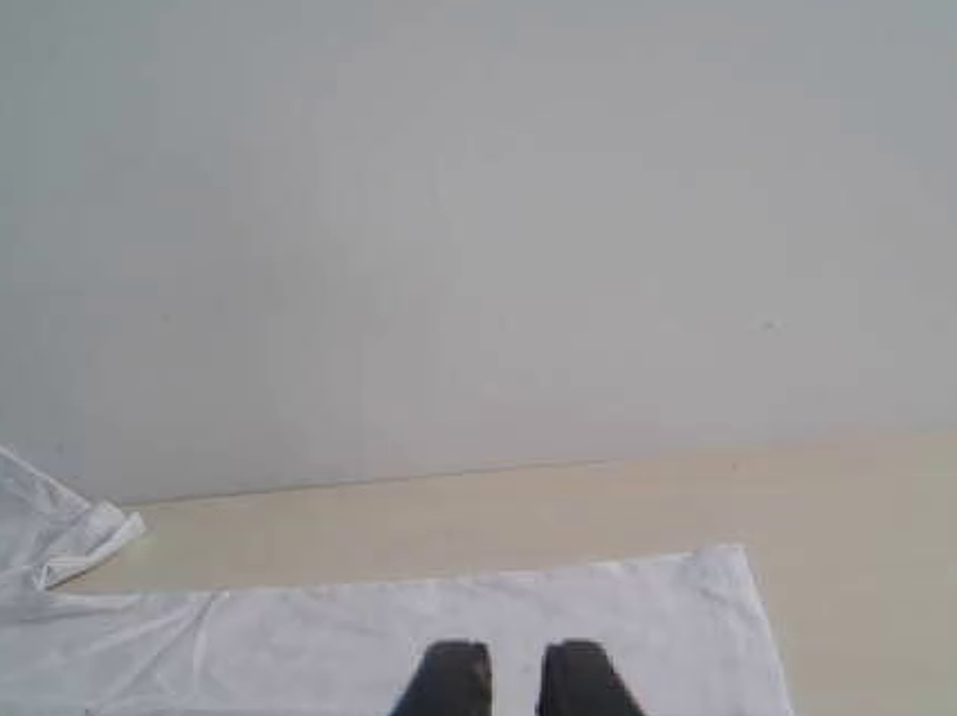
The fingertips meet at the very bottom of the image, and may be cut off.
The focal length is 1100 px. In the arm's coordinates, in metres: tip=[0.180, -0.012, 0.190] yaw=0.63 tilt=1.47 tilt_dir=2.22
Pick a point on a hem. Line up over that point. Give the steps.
Hem: at (769, 694)
Spot straight below the gripper: below the picture
Gap right in the picture ≈ 0.076 m
Gap up in the picture ≈ 0.271 m
Picture right, in the arm's axes = (cos(yaw), sin(yaw)) = (cos(0.63), sin(0.63)) = (0.808, 0.589)
Picture up, in the arm's axes = (-sin(yaw), cos(yaw)) = (-0.589, 0.808)
Move = gap right × picture right + gap up × picture up = 0.076 × (0.808, 0.589) + 0.271 × (-0.589, 0.808) = (-0.098, 0.264) m
Target = tip + move = (0.180, -0.012) + (-0.098, 0.264) = (0.082, 0.252) m
Distance to move = √((-0.098)² + 0.264²) = 0.282 m
Lined up already (within 0.02 m)? 0.282 ≥ 0.02, so no
